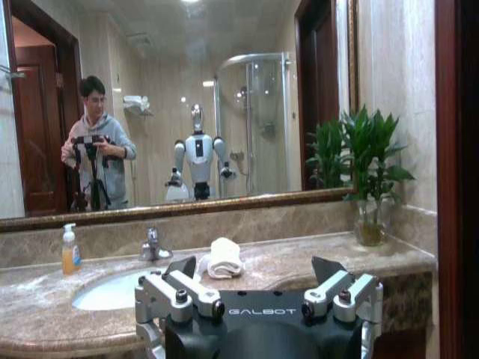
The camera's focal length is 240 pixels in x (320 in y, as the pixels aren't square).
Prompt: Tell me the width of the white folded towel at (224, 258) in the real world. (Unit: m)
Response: 0.11 metres wide.

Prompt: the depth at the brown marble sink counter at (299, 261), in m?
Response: 0.93 metres from the camera.

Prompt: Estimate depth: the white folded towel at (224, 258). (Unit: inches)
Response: The depth is 33 inches.

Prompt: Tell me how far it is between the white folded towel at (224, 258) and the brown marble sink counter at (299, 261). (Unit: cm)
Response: Best guess: 30 centimetres.

